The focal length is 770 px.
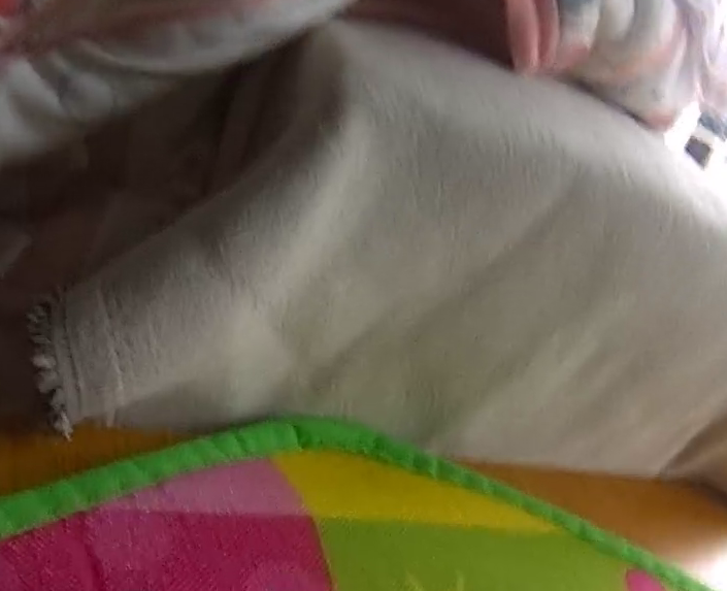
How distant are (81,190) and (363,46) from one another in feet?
0.326

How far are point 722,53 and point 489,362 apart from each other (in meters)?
0.206

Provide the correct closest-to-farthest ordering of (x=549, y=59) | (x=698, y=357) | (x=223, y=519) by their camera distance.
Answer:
1. (x=223, y=519)
2. (x=549, y=59)
3. (x=698, y=357)

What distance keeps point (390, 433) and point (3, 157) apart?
0.534 ft

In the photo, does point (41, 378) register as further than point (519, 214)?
No

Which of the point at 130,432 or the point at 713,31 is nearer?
the point at 130,432

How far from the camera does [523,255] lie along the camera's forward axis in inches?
9.90

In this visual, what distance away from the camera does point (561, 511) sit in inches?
11.27

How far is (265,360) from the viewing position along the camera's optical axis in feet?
0.746

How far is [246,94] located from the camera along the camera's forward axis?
0.233 m

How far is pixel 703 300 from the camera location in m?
0.295

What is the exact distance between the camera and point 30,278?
21.9 centimetres

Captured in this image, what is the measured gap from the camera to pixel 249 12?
21.8cm

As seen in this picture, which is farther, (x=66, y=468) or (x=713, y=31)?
(x=713, y=31)

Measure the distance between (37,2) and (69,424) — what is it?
0.455ft

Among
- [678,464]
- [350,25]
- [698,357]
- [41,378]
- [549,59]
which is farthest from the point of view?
[678,464]

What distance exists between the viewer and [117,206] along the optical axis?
0.227m

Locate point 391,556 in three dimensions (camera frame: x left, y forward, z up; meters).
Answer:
(-0.010, 0.219, -0.076)

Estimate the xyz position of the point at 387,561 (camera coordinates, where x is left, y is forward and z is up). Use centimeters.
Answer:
(-0.8, 21.7, -7.7)

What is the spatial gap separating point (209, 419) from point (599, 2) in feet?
0.670

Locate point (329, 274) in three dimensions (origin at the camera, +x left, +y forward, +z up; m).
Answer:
(0.010, 0.221, 0.006)

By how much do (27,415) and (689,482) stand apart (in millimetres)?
325

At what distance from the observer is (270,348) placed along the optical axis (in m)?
0.225
